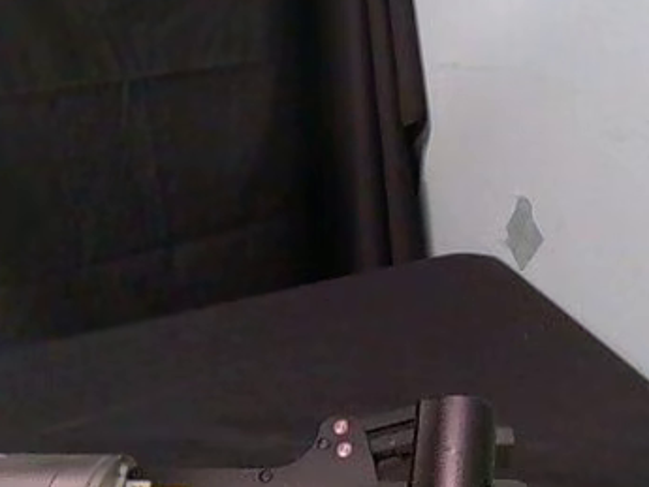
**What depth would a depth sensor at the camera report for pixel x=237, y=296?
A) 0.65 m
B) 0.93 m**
B

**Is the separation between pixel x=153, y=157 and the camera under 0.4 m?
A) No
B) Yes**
A

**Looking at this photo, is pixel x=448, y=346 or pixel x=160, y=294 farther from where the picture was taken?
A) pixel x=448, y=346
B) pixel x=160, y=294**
B

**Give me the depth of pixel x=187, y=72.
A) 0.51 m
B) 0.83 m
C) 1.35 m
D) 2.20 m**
B

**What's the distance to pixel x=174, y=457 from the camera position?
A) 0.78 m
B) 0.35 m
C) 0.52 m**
C

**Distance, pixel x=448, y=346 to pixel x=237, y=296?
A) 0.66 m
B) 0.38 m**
B

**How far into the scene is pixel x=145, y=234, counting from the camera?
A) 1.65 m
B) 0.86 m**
B

